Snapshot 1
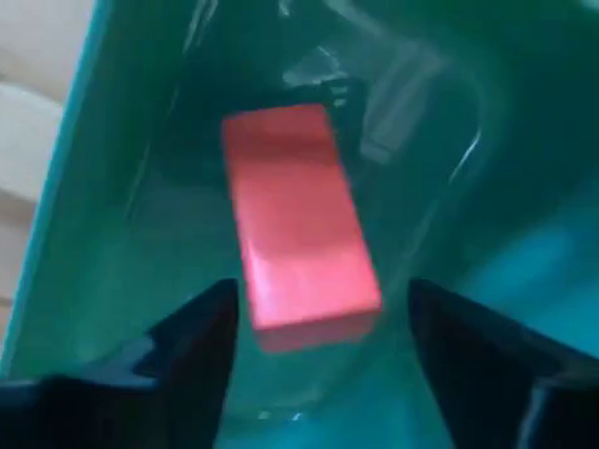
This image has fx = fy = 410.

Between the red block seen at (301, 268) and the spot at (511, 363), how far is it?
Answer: ~4.9 cm
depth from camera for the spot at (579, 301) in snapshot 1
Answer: ~12.5 cm
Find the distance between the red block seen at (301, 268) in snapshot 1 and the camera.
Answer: ~10.0 cm
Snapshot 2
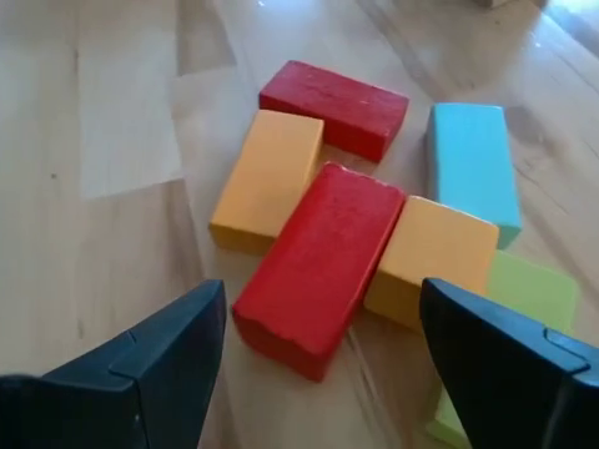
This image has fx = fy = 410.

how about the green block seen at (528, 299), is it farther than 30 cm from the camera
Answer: nope
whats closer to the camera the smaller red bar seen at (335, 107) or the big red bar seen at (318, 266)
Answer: the big red bar
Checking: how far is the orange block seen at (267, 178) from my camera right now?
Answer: ~15.2 cm
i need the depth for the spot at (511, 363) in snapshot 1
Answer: ~6.5 cm
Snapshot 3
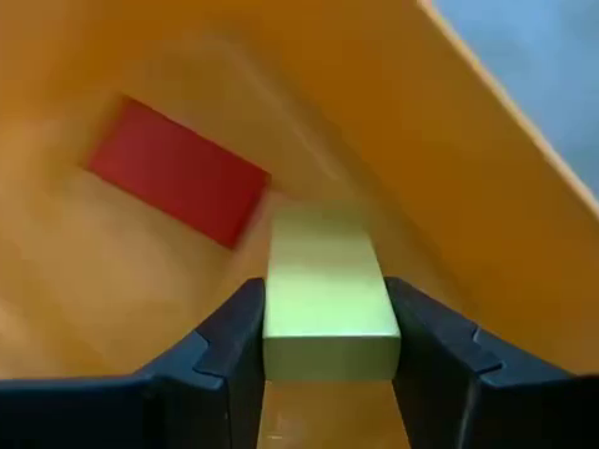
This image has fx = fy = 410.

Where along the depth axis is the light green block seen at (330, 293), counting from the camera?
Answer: ~9.2 cm
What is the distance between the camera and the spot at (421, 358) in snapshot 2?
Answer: ~13.1 cm
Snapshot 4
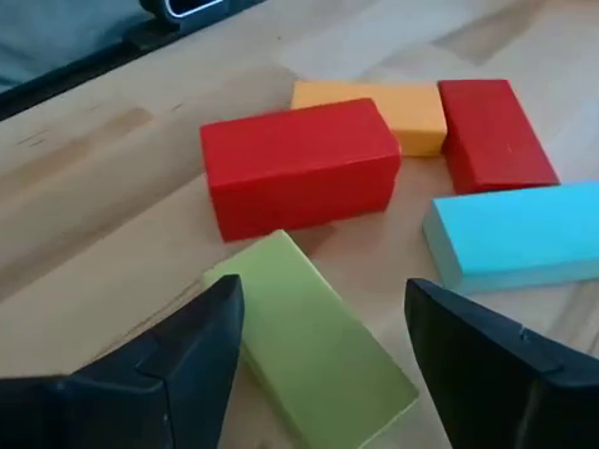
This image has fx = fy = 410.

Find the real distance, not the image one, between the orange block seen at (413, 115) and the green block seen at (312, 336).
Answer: ~9.0 cm
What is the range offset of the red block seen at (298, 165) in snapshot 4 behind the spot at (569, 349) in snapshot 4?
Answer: ~4.8 cm
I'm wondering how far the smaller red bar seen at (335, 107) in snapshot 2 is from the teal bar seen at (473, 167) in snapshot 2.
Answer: ~6.0 cm
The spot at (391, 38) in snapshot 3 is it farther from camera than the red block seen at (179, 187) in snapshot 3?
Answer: nope
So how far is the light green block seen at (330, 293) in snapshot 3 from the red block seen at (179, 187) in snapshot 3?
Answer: ~7.6 cm
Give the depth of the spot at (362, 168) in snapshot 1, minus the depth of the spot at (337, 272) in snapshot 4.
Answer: 2.8 cm
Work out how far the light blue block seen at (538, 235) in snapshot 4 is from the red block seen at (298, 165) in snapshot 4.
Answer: ~7.0 cm
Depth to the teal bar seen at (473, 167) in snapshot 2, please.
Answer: ~15.3 cm
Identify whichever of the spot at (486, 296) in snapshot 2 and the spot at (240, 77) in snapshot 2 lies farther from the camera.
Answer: the spot at (240, 77) in snapshot 2
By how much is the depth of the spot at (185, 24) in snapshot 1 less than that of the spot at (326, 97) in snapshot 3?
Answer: 3.0 cm
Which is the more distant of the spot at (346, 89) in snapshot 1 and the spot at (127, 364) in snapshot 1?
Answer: the spot at (346, 89) in snapshot 1
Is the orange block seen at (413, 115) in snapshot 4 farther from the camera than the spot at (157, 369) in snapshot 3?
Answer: yep
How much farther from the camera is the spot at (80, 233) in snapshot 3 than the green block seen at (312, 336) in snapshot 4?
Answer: 4.3 cm
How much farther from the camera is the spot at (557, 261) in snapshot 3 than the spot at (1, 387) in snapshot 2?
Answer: 7.2 cm
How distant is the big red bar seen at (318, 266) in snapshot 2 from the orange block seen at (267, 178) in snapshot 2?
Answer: ~4.8 cm
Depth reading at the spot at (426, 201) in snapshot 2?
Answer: ~13.0 cm
